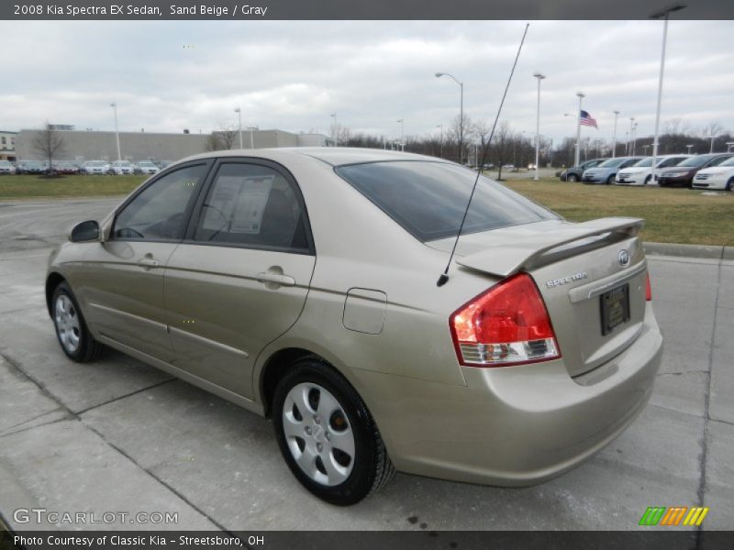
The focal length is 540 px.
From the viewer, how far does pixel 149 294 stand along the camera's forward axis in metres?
3.37

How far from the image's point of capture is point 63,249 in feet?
14.4

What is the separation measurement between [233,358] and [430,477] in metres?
1.22

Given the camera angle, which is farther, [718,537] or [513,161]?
[513,161]

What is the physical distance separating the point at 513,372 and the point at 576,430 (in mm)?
352

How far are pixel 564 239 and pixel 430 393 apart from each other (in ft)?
2.69

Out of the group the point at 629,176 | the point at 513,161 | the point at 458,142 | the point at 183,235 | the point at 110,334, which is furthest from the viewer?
the point at 513,161

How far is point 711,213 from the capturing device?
38.2ft

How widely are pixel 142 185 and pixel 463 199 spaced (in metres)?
2.32

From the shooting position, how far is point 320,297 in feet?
7.72

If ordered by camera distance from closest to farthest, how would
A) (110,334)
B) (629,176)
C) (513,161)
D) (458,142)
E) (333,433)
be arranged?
1. (333,433)
2. (110,334)
3. (629,176)
4. (458,142)
5. (513,161)

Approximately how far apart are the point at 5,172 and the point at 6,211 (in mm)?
45327

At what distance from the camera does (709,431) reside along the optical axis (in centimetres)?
313

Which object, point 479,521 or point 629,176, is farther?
point 629,176

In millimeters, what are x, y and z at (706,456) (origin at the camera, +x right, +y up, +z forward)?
(1813, -971, 2871)

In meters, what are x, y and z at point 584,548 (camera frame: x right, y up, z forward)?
(0.90, -1.13, 2.22)

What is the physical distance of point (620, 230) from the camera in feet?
8.12

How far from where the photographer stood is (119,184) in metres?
38.1

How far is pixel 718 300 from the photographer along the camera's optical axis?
573 centimetres

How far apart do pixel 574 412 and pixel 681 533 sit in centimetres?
88

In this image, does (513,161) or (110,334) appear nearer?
(110,334)

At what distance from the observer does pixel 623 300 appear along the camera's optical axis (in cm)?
246

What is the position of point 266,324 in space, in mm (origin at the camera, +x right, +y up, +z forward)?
(-482, -235, 2582)
